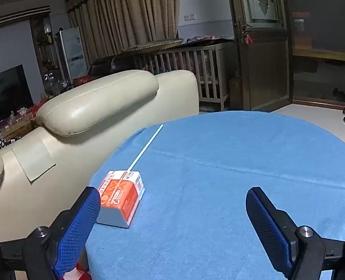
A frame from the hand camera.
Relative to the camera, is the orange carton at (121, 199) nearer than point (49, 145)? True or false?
true
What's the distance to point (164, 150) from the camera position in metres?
0.710 m
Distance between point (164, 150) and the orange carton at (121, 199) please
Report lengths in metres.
0.317 m
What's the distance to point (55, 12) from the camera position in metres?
3.403 m
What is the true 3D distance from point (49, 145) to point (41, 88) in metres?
4.011 m
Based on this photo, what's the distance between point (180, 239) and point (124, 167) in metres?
0.337 m
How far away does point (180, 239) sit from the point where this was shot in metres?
0.384 m
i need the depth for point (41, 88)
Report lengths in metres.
3.623 m
